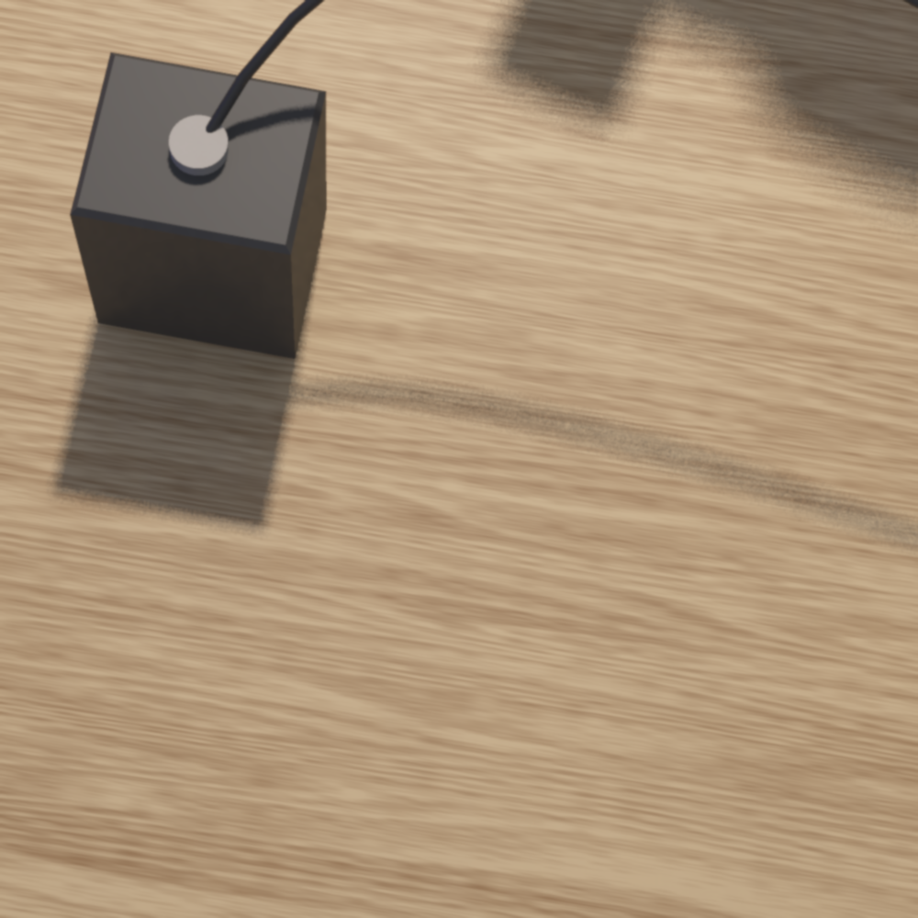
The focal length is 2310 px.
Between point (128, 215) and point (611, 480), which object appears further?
point (611, 480)

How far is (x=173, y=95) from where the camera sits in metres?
0.690

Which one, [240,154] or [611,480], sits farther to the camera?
[611,480]

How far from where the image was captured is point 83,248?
70.1 cm

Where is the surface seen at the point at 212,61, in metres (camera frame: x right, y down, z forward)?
(-0.085, -0.137, 0.794)

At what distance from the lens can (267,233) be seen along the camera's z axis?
2.222 feet

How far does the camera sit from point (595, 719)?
2.390ft

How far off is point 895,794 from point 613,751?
0.295ft

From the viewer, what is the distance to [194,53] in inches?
31.29

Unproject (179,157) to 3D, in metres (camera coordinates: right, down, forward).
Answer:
(-0.082, -0.089, 0.678)

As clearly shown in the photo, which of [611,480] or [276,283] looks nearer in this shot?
[276,283]

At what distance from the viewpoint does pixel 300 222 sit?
2.263 ft

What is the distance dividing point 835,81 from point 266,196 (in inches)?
9.13

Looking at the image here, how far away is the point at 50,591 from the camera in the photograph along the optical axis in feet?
2.402

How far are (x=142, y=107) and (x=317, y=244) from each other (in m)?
0.095

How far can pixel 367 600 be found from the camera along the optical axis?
73.7cm

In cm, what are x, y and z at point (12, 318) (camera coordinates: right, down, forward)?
(-14.7, -4.6, 76.1)

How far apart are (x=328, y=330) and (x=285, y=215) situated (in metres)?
0.091

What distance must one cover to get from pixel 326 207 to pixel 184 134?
0.331 feet

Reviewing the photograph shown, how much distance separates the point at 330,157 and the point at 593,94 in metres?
0.094

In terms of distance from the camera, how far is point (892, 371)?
77.1 cm
